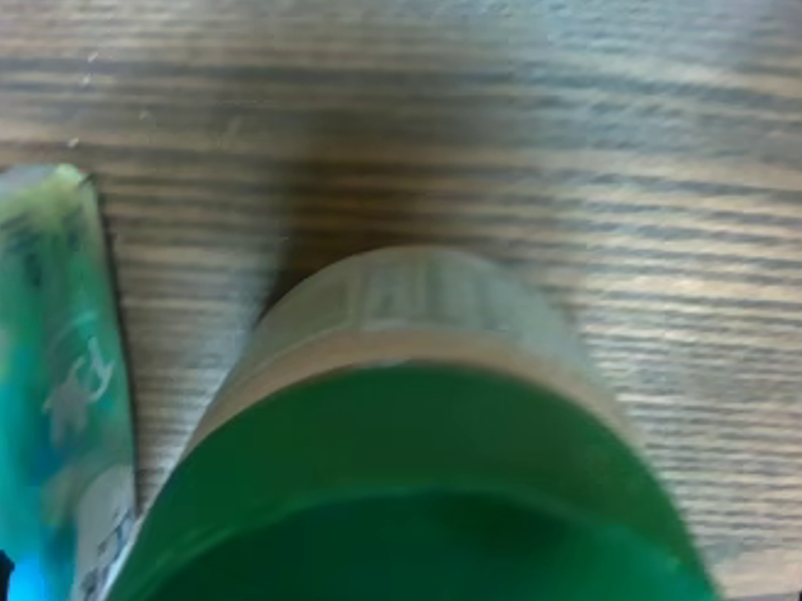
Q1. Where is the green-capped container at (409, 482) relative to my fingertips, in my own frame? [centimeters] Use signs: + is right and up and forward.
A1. -0.1, 3.4, -2.3

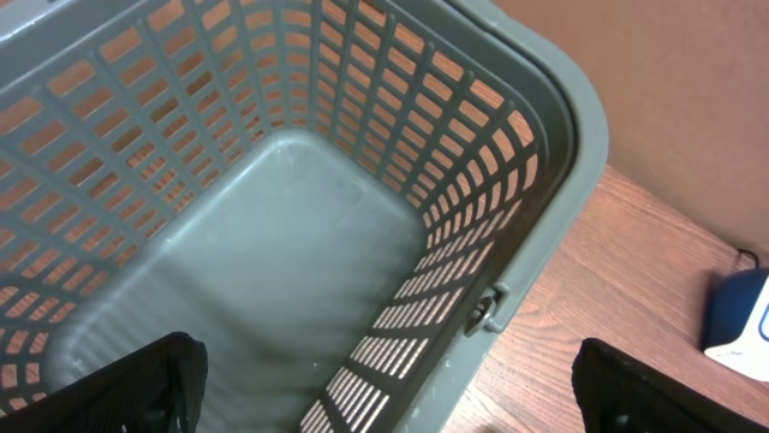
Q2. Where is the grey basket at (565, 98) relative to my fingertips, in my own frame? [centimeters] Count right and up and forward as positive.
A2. 10.7, 3.4, 16.8

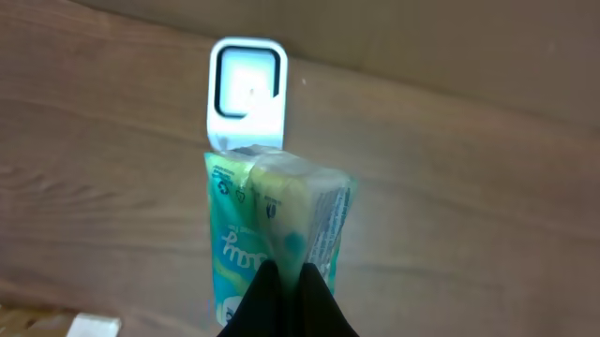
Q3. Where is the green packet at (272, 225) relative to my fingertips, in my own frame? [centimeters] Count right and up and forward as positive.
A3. -0.7, 1.8, 0.2

